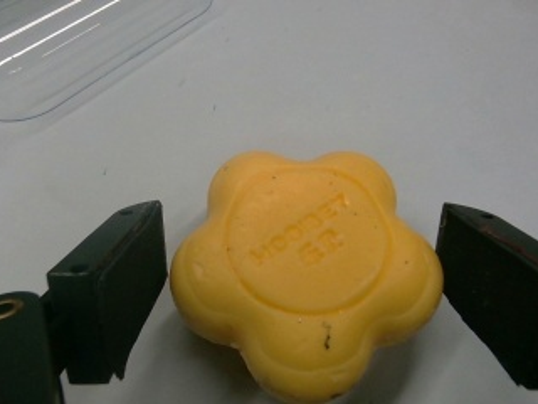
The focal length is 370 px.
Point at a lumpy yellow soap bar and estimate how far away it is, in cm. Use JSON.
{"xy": [306, 273], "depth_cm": 8.1}
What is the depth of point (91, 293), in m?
0.06
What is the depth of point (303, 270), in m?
0.08
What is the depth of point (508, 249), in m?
0.07
